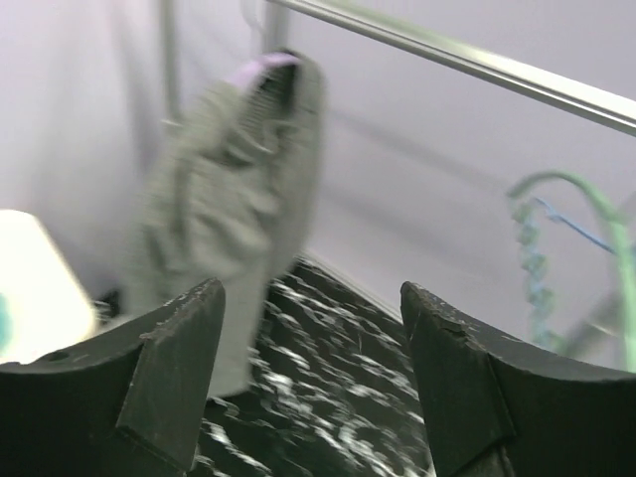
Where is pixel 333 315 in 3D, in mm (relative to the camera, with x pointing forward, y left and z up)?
(775, -28, -146)

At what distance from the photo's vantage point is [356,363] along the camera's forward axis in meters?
0.704

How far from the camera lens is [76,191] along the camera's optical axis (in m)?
0.559

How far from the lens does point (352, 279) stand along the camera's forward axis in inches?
33.60

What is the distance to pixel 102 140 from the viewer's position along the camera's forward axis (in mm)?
553

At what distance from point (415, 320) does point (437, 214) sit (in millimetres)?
589

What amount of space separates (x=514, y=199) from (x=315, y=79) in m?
0.351

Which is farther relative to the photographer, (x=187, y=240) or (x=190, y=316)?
(x=187, y=240)

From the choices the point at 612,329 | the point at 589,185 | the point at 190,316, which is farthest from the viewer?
the point at 589,185

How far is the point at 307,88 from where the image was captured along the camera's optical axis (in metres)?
0.475

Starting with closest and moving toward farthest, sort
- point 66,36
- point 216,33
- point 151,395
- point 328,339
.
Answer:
point 151,395 → point 66,36 → point 216,33 → point 328,339

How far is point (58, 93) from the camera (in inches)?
18.60

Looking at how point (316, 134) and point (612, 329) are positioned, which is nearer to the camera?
point (612, 329)

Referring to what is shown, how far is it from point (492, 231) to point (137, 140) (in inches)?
23.19

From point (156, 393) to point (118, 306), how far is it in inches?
27.88

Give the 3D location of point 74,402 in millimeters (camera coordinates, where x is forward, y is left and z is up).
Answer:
(59, 38, -25)

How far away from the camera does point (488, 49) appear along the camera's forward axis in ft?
1.669

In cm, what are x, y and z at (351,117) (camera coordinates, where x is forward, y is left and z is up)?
(69.7, -5.7, 22.4)

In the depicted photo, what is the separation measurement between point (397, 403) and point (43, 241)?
57.4 centimetres

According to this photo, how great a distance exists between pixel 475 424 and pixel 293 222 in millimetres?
588

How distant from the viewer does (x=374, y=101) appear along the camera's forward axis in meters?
0.656

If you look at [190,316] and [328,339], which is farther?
[328,339]

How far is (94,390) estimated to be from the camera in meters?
0.064
